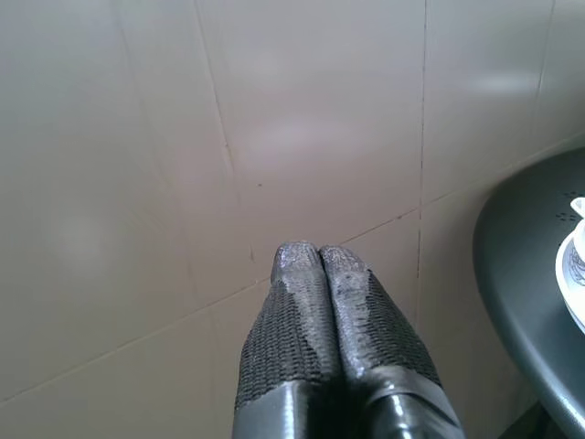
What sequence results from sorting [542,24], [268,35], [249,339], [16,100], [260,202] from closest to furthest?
[249,339], [16,100], [268,35], [260,202], [542,24]

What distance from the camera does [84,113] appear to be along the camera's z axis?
199mm

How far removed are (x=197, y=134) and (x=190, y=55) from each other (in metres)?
0.047

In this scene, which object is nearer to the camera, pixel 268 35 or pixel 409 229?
pixel 268 35

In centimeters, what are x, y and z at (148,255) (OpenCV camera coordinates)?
(-9.7, 2.4, 25.0)

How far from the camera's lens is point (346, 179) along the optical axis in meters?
0.320

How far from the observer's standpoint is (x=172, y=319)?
279 millimetres

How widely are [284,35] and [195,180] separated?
0.367 feet

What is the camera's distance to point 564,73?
0.441 meters

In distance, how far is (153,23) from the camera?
0.200 meters

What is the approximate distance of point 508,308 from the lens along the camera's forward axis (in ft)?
0.877

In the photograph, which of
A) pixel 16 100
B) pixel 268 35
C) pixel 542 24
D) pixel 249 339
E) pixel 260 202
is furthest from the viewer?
pixel 542 24

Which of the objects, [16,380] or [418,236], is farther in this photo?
[418,236]

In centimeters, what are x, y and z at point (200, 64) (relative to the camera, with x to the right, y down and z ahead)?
(-5.5, -9.2, 22.0)

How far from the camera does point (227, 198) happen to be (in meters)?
0.263

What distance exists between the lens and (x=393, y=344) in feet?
0.198

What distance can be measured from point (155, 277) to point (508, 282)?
0.269 metres

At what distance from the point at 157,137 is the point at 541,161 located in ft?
1.559

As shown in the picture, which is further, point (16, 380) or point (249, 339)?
point (16, 380)

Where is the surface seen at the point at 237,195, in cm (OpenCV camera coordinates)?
(-4.0, -1.7, 26.7)

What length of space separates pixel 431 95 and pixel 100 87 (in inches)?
10.73

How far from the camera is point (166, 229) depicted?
0.249m

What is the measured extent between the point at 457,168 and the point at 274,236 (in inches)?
9.01
